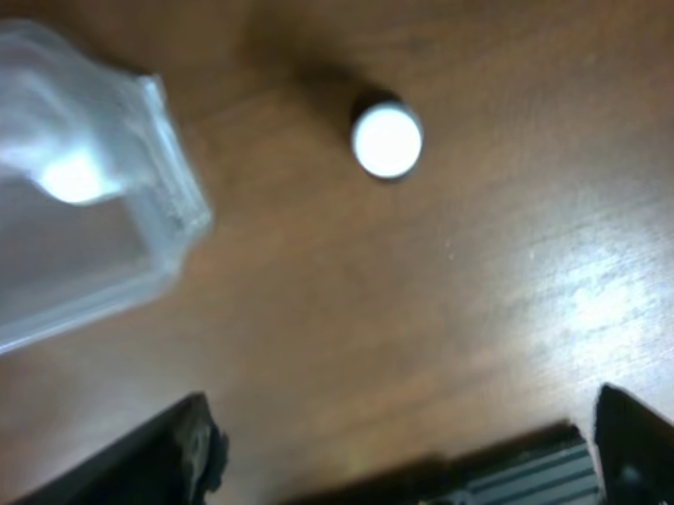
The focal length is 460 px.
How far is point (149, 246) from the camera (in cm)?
31.8
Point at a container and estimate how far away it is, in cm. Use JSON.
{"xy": [76, 216], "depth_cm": 31.0}
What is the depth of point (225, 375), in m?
0.349
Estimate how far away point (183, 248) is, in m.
0.317
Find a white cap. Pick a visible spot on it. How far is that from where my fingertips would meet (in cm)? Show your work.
Where the fingertips would meet: pixel (385, 418), depth: about 9.5 cm
White cap: pixel (385, 128), depth: about 19.3 cm
Ahead = object depth - fingertip depth = 19.3 - 9.5 = 9.8 cm
Right of the fingertips: about 0.0 cm
Down from the fingertips: about -8.7 cm
Straight-line distance = sqrt(ahead^2 + right^2 + down^2) = sqrt(9.8^2 + 0.0^2 + (-8.7)^2) = 13.1 cm
